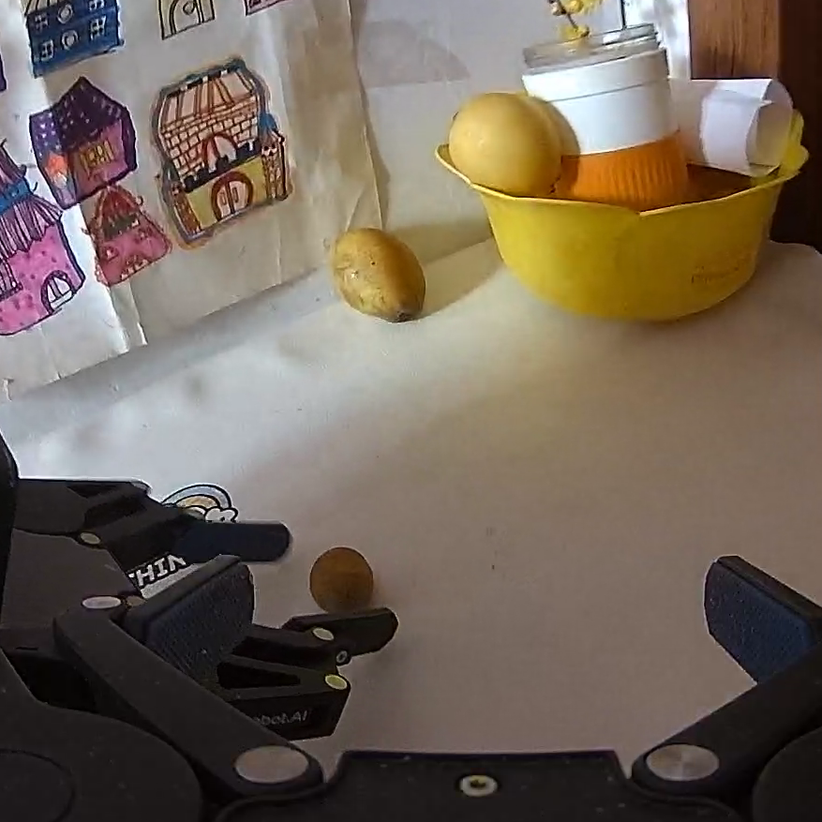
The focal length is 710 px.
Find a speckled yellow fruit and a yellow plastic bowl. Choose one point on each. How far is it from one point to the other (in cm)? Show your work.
Speckled yellow fruit: at (379, 278), depth ≈ 43.2 cm
Yellow plastic bowl: at (603, 261), depth ≈ 36.0 cm
Gap across the image ≈ 12.7 cm
Depth gap = 43.2 − 36.0 = 7.2 cm
Total distance = √(gap across the image² + depth gap²) = √(12.7² + 7.2²) = 14.6 cm
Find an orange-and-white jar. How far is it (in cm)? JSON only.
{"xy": [608, 83], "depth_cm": 34.1}
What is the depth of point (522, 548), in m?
0.300
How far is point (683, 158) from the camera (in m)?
0.376
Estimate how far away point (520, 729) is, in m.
0.234
